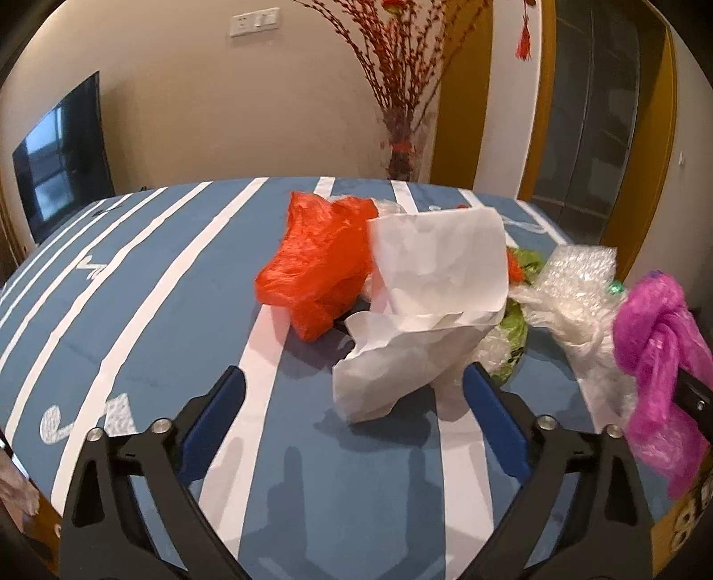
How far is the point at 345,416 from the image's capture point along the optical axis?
150 mm

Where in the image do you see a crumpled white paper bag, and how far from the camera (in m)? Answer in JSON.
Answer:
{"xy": [428, 294], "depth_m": 0.121}

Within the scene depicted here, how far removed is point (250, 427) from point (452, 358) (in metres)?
0.119

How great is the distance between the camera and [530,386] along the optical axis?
164 millimetres

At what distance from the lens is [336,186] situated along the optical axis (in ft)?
1.466

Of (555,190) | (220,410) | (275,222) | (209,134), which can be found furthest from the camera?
(555,190)

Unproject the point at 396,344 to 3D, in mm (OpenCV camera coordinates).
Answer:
(16, 22, 108)

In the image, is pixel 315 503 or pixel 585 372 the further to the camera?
pixel 585 372

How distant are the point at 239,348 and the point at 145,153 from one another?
116.8 centimetres

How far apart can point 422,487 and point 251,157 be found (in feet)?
3.308

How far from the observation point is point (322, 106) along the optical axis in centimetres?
73.4

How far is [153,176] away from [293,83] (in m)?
0.709

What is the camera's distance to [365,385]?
0.391ft

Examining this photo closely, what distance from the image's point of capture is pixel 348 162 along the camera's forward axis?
856 mm

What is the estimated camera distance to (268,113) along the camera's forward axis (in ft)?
2.431

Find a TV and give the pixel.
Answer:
(62,151)

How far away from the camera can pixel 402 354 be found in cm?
10.9

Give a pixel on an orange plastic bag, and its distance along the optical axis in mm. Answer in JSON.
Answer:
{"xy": [316, 263], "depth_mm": 143}

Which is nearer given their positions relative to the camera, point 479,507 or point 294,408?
point 479,507

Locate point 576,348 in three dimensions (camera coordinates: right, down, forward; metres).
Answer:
(0.175, 0.047, 0.162)
